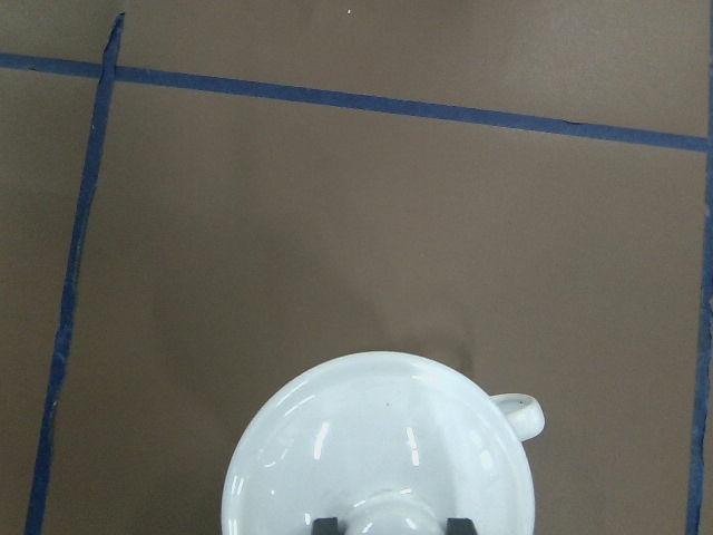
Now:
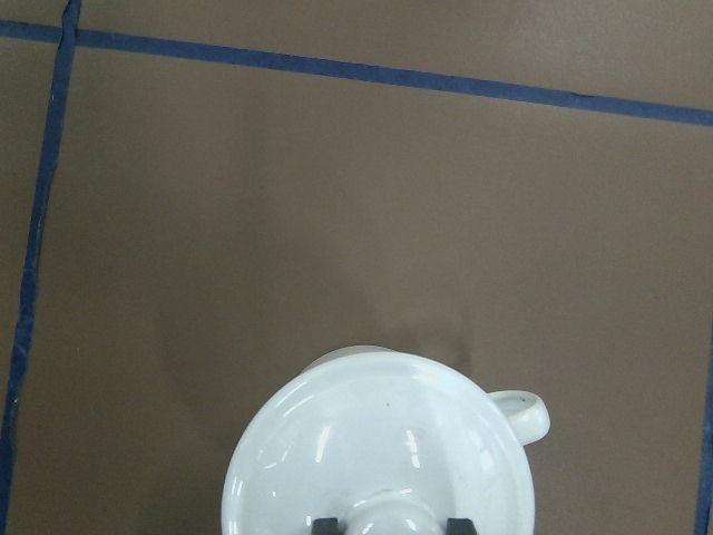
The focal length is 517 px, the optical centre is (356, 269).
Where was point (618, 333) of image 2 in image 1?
[611, 341]
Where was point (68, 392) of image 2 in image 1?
[102, 395]
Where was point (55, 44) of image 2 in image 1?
[96, 79]
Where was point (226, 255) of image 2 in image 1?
[248, 269]
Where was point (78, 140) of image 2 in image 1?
[115, 166]
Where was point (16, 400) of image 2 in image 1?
[54, 403]
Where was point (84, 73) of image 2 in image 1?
[121, 105]
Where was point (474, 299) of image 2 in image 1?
[476, 309]
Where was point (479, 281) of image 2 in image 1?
[481, 293]
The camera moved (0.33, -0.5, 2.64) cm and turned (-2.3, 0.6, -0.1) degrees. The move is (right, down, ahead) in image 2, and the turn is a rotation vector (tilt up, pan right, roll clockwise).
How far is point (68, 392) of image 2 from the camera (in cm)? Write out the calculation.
In image 1: (102, 395)
Lens distortion: small
Without the rotation = (102, 395) rotated by (2.3, -0.6, 0.1) degrees = (97, 373)
Disparity in x = 97 - 68 = 29 px
Pixels from centre = 97 - 356 = -259 px
Depth = (focal length * move right - pixels from centre * move ahead) / disparity = (517 * 0.33 - (-259) * 2.64) / 29 = (170.61 - (-683.76)) / 29 = 854.37 / 29 = 29.5 cm
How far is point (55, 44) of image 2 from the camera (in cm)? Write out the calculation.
In image 1: (96, 79)
Lens distortion: small
Without the rotation = (96, 79) rotated by (2.3, -0.6, 0.1) degrees = (85, 54)
Disparity in x = 85 - 55 = 30 px
Pixels from centre = 85 - 356 = -271 px
Depth = (focal length * move right - pixels from centre * move ahead) / disparity = (517 * 0.33 - (-271) * 2.64) / 30 = (170.61 - (-715.44)) / 30 = 886.05 / 30 = 29.5 cm
